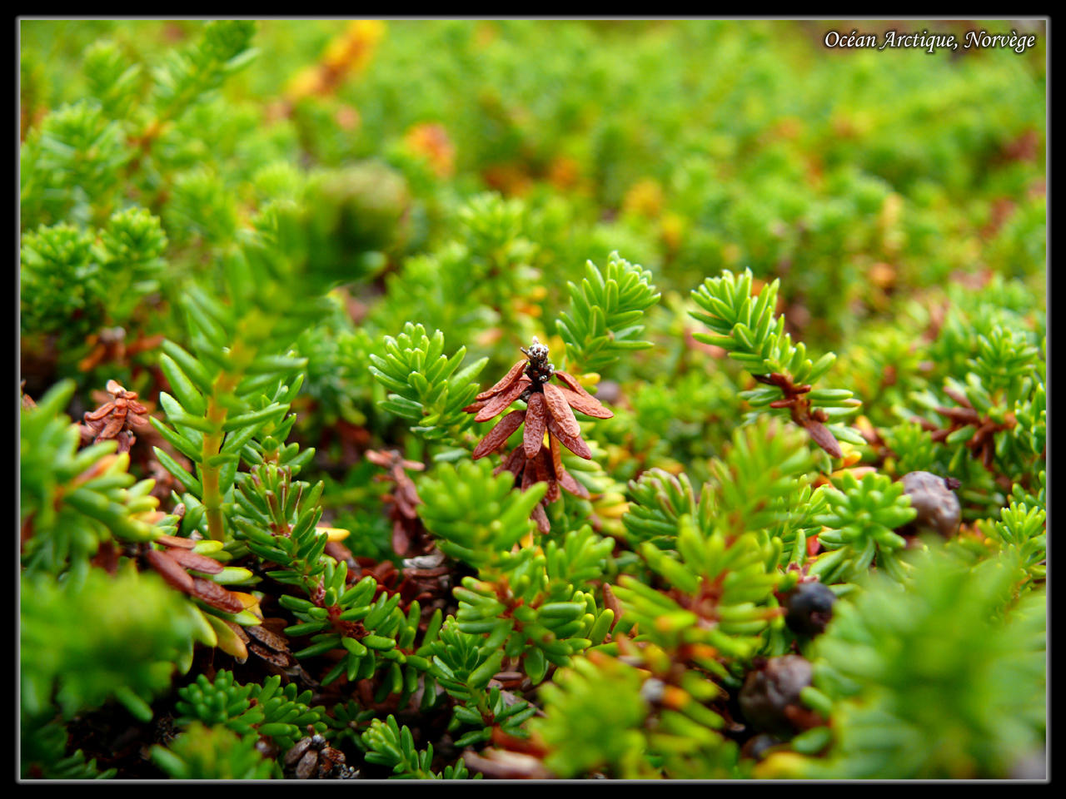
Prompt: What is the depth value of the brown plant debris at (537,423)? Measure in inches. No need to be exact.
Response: About 3 in

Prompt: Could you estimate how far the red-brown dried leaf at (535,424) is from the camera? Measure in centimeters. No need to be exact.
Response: About 7 cm

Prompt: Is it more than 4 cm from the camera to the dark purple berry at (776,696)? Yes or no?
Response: Yes

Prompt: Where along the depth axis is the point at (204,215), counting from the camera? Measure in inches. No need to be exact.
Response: About 4 in

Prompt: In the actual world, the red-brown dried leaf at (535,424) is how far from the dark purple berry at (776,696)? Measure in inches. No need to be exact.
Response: About 1 in

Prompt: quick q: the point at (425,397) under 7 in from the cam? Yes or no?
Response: Yes

